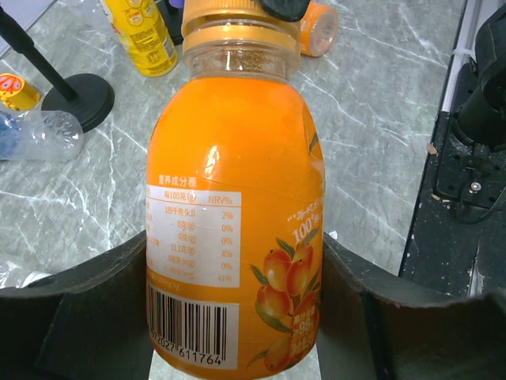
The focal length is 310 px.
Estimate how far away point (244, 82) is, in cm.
9.1
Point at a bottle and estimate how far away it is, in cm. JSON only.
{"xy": [236, 173], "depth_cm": 8.2}
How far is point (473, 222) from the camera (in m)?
0.32
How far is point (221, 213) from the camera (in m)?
0.08
